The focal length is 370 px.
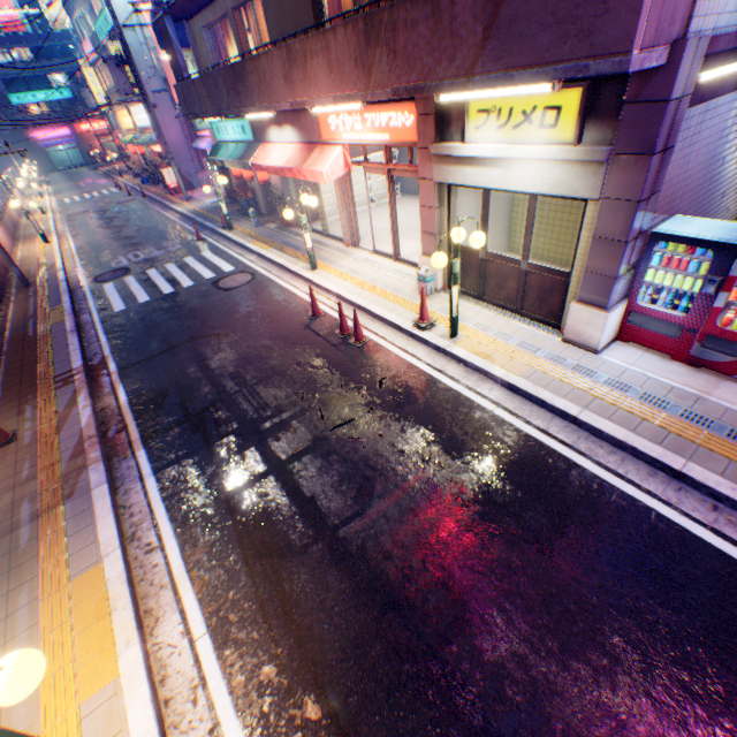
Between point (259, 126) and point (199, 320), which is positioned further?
point (259, 126)

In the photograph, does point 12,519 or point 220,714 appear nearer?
point 220,714

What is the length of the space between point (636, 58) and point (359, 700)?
727cm

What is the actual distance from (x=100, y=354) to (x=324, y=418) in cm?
700

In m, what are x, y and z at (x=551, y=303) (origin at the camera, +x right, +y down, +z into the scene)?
(3.62, -1.29, 7.31)

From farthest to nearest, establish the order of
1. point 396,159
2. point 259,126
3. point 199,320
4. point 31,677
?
1. point 396,159
2. point 259,126
3. point 199,320
4. point 31,677

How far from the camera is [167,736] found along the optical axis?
3.51 metres

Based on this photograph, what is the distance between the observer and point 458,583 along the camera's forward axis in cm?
427

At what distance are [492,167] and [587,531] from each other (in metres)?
6.11

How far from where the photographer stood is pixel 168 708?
3.69 metres

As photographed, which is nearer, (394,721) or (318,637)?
(394,721)

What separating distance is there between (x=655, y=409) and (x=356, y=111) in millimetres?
9002

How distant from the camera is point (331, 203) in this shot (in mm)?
15938

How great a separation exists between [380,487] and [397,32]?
7260mm

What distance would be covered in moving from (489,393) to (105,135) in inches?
3095

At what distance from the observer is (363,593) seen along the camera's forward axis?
431 centimetres

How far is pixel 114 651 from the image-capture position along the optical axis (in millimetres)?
3980

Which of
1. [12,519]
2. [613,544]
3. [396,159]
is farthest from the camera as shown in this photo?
[396,159]

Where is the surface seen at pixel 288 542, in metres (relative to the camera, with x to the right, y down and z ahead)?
(-1.07, 2.33, 4.92)

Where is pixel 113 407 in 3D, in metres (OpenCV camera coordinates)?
(-5.38, 0.81, 7.77)

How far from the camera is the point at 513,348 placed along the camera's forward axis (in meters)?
7.27

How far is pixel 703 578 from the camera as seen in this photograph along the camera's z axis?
399 cm

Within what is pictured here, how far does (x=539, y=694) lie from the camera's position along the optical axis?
11.3ft
